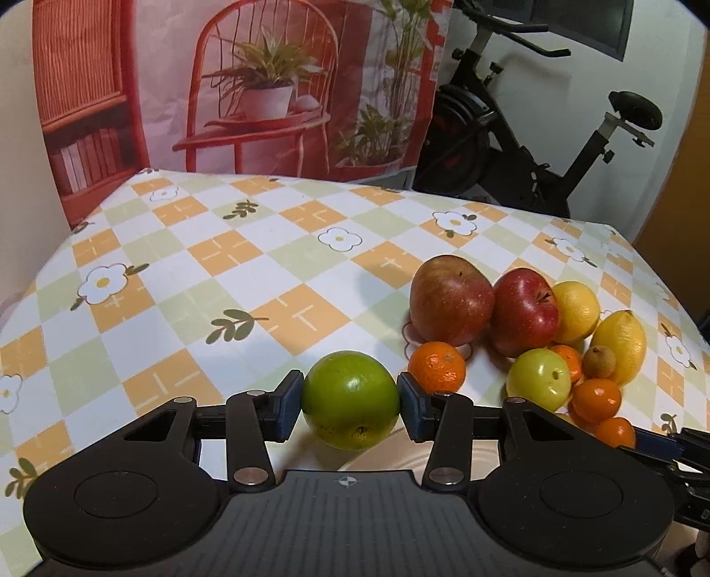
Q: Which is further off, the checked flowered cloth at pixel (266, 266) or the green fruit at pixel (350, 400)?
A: the checked flowered cloth
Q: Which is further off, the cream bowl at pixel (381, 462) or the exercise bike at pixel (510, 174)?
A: the exercise bike
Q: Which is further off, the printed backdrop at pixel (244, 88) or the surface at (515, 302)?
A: the printed backdrop at pixel (244, 88)
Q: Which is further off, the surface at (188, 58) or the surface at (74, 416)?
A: the surface at (188, 58)
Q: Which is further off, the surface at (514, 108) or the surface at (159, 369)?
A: the surface at (514, 108)
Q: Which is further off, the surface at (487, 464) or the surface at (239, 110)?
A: the surface at (239, 110)
